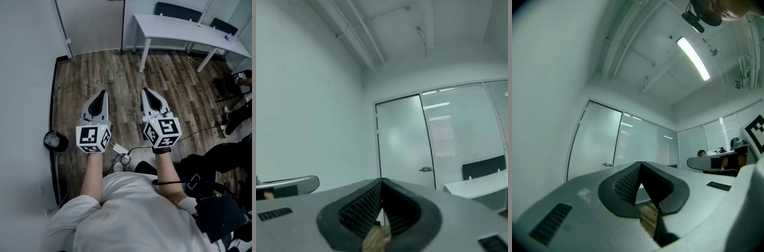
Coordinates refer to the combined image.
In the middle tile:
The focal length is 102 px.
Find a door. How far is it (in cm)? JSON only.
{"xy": [404, 143], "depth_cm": 171.2}
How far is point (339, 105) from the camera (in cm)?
149.8
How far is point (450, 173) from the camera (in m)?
1.340
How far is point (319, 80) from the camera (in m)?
1.185
